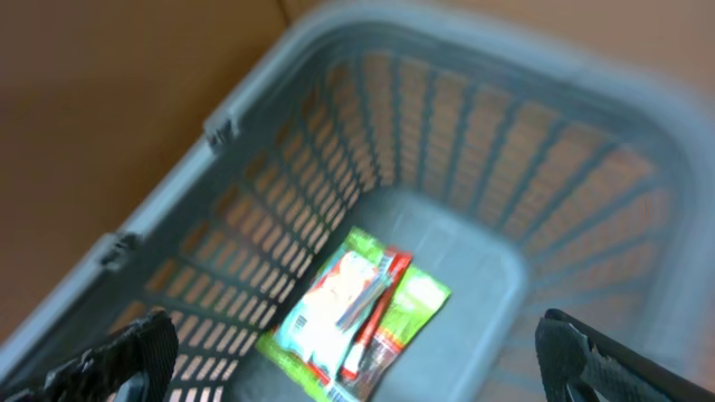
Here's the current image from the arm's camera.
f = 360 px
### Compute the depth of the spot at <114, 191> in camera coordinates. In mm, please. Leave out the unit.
378

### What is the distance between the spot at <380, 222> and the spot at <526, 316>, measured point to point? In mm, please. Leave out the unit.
200

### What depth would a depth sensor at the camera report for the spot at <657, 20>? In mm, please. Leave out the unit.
314

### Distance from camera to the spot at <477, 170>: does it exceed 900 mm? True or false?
False.

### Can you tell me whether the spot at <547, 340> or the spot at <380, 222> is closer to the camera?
spot at <547, 340>

